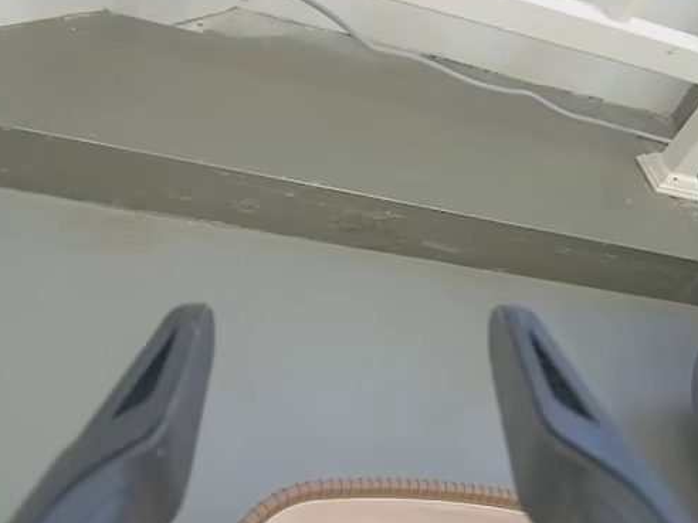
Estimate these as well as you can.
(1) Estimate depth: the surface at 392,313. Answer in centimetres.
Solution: around 70.9 centimetres
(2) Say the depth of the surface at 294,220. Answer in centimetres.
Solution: around 72.4 centimetres
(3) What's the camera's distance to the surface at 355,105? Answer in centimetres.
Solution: around 82.3 centimetres
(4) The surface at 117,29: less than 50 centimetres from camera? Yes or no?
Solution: no
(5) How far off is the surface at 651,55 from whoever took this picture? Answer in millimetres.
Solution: around 770 millimetres
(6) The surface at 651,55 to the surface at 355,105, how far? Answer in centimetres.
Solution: around 32.8 centimetres
